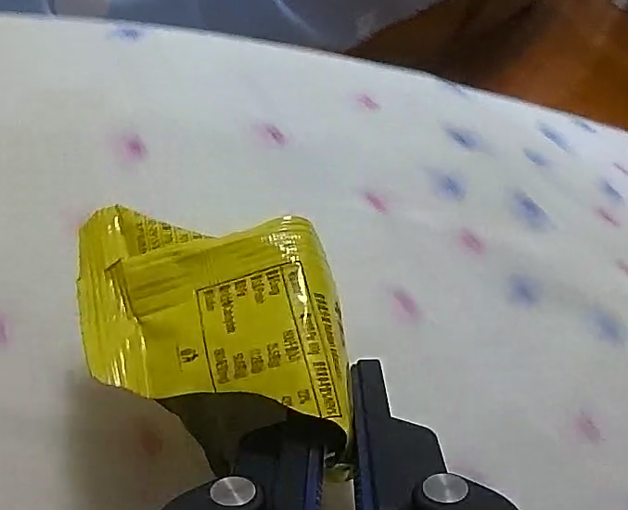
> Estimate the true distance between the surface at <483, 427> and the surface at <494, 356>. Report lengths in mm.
About 23 millimeters
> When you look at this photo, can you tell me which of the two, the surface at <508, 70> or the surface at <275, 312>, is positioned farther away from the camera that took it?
The surface at <508, 70>
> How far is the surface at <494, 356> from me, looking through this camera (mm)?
About 160 millimeters
